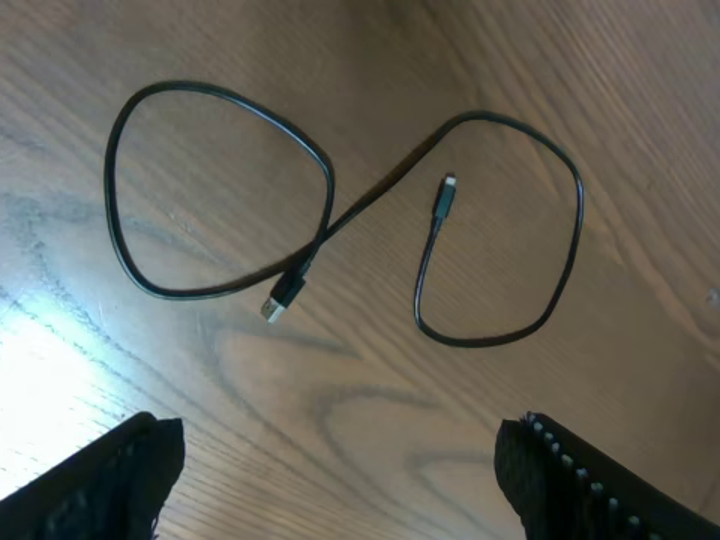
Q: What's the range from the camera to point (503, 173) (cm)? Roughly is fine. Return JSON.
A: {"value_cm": 35}
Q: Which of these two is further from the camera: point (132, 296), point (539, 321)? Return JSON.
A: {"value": "point (539, 321)"}
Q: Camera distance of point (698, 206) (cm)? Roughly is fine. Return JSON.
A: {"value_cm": 43}
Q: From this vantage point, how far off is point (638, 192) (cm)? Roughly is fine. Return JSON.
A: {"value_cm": 40}
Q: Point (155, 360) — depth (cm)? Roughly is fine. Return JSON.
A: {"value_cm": 28}
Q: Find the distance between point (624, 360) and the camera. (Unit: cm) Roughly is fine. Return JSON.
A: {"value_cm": 43}
